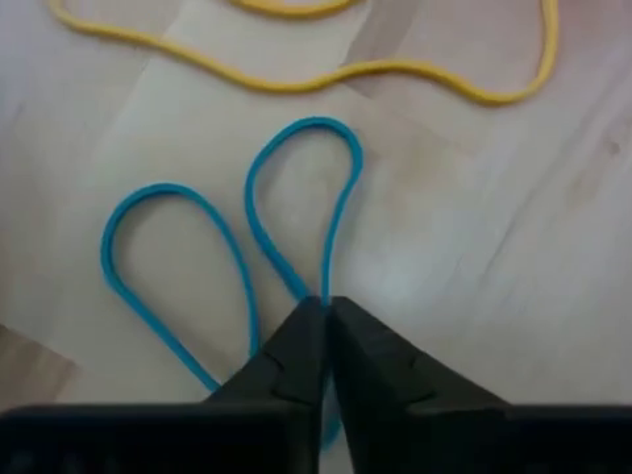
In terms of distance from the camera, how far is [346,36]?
9.3 centimetres

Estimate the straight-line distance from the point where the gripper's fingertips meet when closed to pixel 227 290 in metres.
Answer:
0.03

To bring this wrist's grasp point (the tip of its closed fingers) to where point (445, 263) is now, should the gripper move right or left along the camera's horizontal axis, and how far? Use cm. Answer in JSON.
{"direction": "right", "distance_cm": 2.6}

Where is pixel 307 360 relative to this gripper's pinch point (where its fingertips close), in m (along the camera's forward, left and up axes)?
(-0.039, 0.004, 0.000)

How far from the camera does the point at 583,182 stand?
0.326 ft

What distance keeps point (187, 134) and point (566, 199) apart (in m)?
0.09

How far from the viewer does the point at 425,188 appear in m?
0.10

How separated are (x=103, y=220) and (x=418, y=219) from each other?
68 mm

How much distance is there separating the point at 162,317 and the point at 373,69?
7.0cm

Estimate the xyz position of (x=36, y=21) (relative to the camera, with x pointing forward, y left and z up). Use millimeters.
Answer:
(86, 59, 45)

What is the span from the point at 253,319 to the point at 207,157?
0.04 m

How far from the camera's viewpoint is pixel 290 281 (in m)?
0.09

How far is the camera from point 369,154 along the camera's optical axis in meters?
0.09

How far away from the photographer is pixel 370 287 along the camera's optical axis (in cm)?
9.4

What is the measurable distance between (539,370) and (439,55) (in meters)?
0.07

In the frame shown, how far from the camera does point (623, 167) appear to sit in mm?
101

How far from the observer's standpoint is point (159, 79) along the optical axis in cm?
8.9

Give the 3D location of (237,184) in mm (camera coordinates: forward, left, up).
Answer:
(91, 17, 11)

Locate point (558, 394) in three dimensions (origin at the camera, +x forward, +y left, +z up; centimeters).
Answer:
(9.9, -5.5, -3.6)

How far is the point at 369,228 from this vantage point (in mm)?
94
